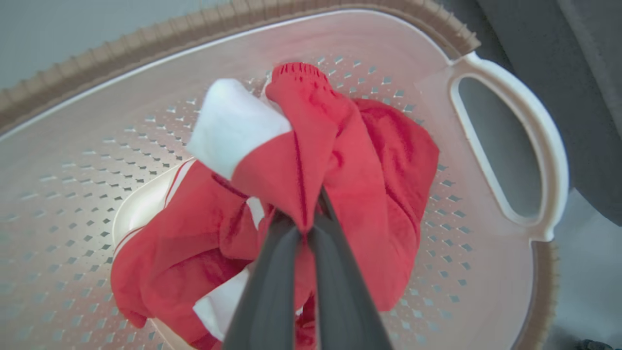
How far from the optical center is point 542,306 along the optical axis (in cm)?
12.3

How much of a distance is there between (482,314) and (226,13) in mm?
223

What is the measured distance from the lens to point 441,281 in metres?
0.18

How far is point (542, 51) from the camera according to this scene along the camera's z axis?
23.7cm

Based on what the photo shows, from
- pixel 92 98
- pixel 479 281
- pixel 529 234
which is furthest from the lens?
pixel 479 281

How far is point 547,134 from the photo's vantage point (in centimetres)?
10.7

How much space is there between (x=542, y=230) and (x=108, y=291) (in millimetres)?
302

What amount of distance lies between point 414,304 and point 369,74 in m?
0.18

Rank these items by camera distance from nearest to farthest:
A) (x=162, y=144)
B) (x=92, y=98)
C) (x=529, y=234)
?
(x=92, y=98), (x=529, y=234), (x=162, y=144)

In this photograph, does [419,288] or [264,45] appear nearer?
[264,45]

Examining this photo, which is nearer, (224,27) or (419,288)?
(224,27)

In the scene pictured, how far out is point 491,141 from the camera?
1.052ft

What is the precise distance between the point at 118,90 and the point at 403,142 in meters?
0.18

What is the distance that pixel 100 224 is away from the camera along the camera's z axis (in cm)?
19.0

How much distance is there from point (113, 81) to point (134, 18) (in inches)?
7.55

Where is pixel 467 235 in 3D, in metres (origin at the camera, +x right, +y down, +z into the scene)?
(0.111, 0.049, 0.167)

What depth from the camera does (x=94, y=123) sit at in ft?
0.40

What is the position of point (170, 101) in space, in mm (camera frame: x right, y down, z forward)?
(-86, -40, 143)

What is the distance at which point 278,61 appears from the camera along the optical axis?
0.500 feet

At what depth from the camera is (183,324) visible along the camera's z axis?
16.4 cm

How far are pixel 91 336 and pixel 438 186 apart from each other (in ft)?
0.89

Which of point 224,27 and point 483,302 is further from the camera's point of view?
point 483,302

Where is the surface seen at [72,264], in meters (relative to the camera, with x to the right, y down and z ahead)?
(-0.172, 0.071, 0.161)
